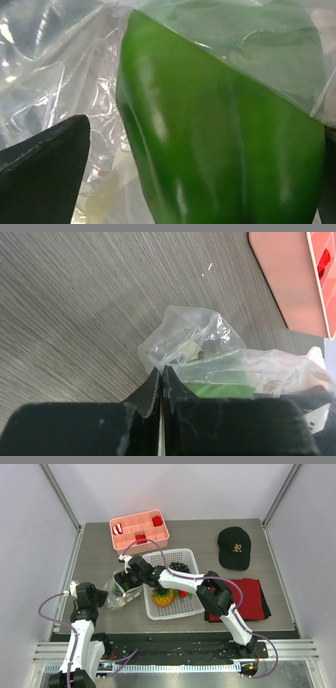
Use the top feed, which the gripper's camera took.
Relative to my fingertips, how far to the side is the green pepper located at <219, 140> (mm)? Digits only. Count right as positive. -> 8
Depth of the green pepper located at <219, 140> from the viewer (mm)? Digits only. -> 111
